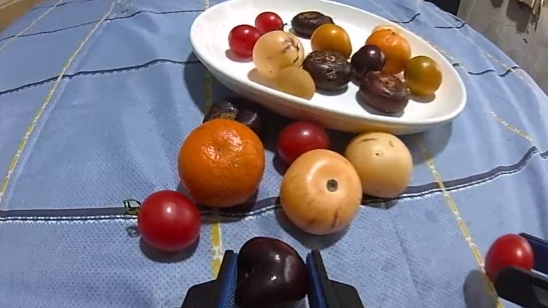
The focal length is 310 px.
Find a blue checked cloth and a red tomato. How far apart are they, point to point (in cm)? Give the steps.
Blue checked cloth: at (29, 199), depth ~ 15.1 cm
Red tomato: at (169, 219), depth ~ 13.1 cm
Gap across the image ~ 11.1 cm
Depth gap = 15.1 - 13.1 = 2.0 cm
Straight-line distance = sqrt(gap across the image**2 + depth gap**2) = sqrt(11.1**2 + 2.0**2) = 11.3 cm
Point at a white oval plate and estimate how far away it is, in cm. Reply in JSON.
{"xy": [342, 112], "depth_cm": 16.6}
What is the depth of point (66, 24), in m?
0.335
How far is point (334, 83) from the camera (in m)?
0.221
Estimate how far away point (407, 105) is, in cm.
23.7
